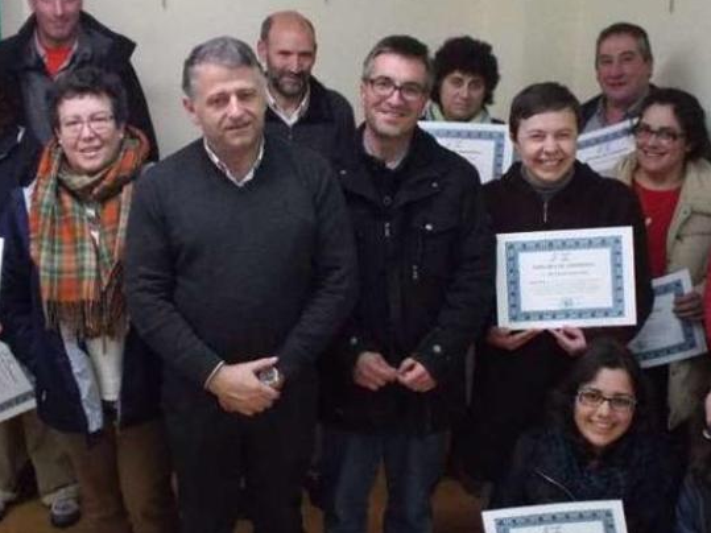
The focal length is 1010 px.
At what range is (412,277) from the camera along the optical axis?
2.44m

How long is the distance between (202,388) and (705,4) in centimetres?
224

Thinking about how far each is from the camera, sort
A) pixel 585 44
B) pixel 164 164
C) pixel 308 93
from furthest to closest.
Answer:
pixel 585 44 > pixel 308 93 > pixel 164 164

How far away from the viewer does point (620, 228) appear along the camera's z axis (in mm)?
2511

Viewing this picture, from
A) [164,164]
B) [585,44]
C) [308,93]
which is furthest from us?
[585,44]

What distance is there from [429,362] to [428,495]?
1.43 ft

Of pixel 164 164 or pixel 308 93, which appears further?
pixel 308 93

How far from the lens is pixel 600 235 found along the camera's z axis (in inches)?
99.0

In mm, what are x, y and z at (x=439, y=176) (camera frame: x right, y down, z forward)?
(203, -217, 2427)

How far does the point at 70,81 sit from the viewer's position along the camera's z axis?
2451mm

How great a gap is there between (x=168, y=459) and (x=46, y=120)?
1455mm

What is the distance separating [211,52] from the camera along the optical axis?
2.18 m

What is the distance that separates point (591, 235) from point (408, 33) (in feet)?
7.17

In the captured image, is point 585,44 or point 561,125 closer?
point 561,125

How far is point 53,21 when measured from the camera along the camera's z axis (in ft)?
11.4

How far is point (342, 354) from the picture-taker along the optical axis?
2.48 meters

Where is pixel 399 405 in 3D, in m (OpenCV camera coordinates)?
(0.11, 0.35, 2.50)

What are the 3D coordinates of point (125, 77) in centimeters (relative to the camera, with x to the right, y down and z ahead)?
(-85, -70, 371)

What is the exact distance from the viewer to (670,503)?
2472mm

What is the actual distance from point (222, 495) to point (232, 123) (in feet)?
2.99

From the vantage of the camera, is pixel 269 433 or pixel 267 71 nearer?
pixel 269 433

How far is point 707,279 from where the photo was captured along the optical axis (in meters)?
2.70

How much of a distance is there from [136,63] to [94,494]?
196 centimetres
